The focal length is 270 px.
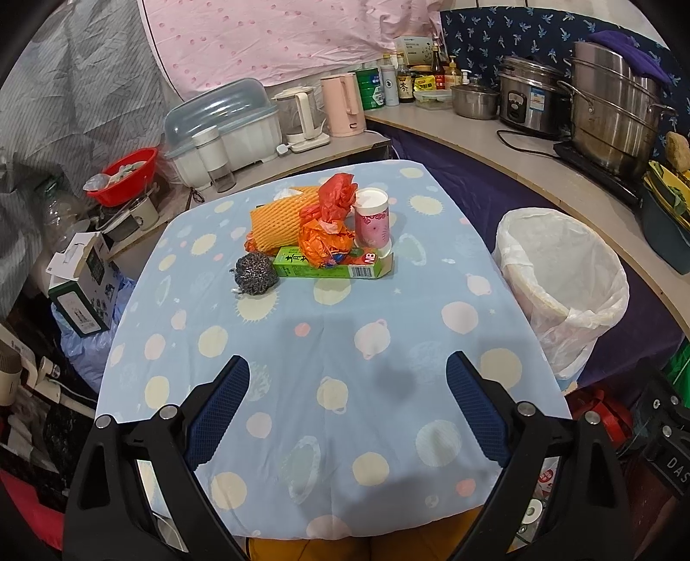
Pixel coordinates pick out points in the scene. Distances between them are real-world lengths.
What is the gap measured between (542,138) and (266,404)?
0.994 meters

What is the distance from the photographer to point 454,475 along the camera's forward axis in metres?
0.183

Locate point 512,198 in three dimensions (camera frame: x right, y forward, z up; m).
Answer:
(0.429, 0.566, 0.212)

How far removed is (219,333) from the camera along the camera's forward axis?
0.332m

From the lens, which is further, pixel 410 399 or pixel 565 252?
pixel 565 252

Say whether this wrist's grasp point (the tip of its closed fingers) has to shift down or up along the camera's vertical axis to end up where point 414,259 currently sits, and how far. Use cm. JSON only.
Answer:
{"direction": "up", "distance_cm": 6.4}

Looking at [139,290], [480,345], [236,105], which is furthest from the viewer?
[236,105]

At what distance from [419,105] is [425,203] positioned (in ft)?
2.307

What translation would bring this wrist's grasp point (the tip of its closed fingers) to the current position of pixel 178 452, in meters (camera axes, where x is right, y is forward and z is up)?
(-0.045, -0.081, -0.012)

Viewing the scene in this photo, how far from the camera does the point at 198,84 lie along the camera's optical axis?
65.1 cm

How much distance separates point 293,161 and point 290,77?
1.397 feet

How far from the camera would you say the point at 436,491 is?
0.578 ft

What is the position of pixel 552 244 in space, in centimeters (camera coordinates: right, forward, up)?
(40.3, 40.1, 7.0)

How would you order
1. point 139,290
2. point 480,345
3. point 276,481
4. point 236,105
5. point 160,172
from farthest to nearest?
point 160,172 > point 236,105 > point 139,290 > point 480,345 > point 276,481

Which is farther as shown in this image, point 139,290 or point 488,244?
point 488,244

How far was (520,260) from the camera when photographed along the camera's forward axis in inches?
11.73

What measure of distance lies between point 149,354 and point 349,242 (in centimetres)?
35.2

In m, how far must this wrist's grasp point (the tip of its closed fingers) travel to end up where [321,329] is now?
0.191

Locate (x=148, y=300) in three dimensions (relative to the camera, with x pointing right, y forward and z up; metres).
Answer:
(-0.375, 0.403, -0.038)

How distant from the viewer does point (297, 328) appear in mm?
323

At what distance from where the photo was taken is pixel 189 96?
668 mm

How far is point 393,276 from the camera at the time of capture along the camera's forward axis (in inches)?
14.08

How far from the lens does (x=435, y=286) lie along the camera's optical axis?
1.106ft

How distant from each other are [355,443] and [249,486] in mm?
122

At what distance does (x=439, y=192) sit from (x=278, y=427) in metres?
0.488

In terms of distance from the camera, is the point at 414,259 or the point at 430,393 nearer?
the point at 430,393

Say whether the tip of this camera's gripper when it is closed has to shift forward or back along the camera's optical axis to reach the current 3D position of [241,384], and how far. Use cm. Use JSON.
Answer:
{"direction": "back", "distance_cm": 3.0}
